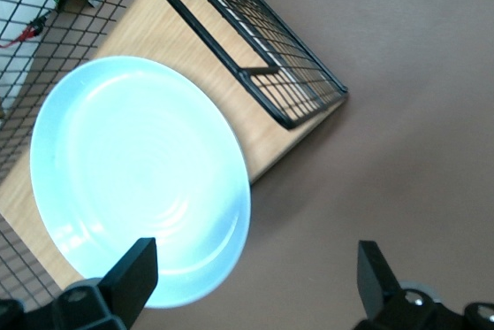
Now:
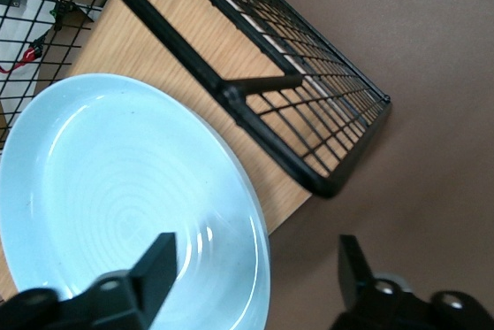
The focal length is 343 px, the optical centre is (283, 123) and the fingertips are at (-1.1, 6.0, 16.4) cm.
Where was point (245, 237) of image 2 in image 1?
[232, 181]
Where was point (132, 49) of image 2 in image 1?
[150, 38]
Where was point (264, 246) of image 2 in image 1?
[246, 188]
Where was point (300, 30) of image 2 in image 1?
[278, 32]
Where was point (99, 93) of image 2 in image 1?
[123, 71]
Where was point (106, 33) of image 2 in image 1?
[129, 24]
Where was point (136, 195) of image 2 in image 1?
[149, 151]
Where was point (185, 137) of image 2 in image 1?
[191, 107]
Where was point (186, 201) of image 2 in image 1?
[188, 155]
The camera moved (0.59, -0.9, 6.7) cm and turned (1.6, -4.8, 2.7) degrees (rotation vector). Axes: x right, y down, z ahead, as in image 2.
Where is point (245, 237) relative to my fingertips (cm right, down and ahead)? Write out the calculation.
Match in image 1: (232, 181)
Lens distortion: small
Corrected for the turn = (232, 181) rotated by (-1.6, 4.8, -2.7) degrees = (264, 192)
Parallax in y = 192 − 237 = -45 px
Pixels from centre = 192 − 123 = 69 px
Depth = (focal length × move down − pixels from centre × move ahead) / parallax = (343 × (-0.9) − 69 × 6.7) / (-45) = (-308.7 − 462.3) / (-45) = -771 / (-45) = 17.1 cm
Right of the camera = (x − centre x) × depth / focal length = (245 − 283) × 17.1 / 343 = -1.9 cm
Down from the camera = (y − centre y) × depth / focal length = (237 − 123) × 17.1 / 343 = 5.7 cm
From the fingertips = (right, down, depth) − fingertips = (-1.9, 5.7, 17.1) − (-1.1, 6.0, 16.4) = (-0.8, -0.3, 0.7) cm
Between the fingers? maybe
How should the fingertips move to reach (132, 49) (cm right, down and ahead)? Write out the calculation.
Match in image 1: (150, 38)
Lens distortion: small
Corrected for the turn = (150, 38) rotated by (-1.6, 4.8, -2.7) degrees = (179, 56)
Parallax in x = 179 − 132 = 47 px
Pixels from centre = 179 − 283 = -104 px
Depth = (focal length × move right − pixels from centre × move ahead) / parallax = (343 × 0.59 − (-104) × 6.7) / 47 = (202.37 − (-696.8)) / 47 = 899.17 / 47 = 19.1 cm
Right of the camera = (x − centre x) × depth / focal length = (132 − 283) × 19.1 / 343 = -8.4 cm
Down from the camera = (y − centre y) × depth / focal length = (49 − 123) × 19.1 / 343 = -4.1 cm
From the fingertips = (right, down, depth) − fingertips = (-8.4, -4.1, 19.1) − (-1.1, 6.0, 16.4) = (-7.3, -10.1, 2.7) cm
Between the fingers? no
